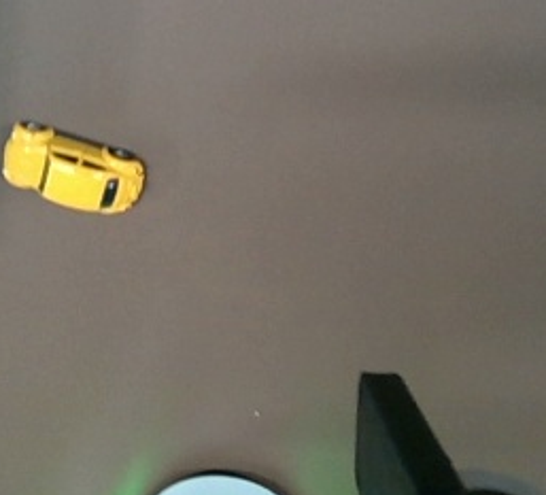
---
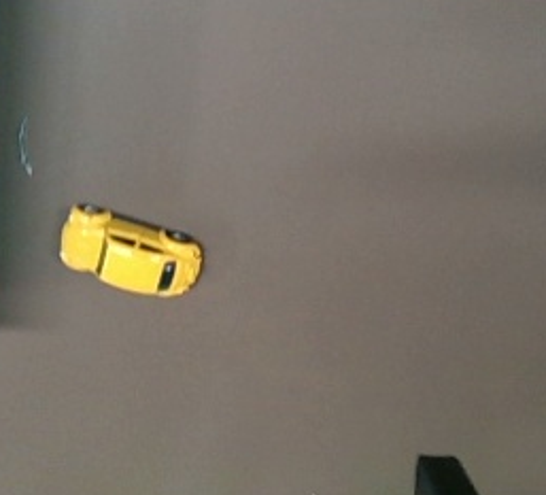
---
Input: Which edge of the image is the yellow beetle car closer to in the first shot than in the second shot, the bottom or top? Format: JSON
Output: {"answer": "top"}
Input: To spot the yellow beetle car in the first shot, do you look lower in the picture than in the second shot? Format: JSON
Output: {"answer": "no"}
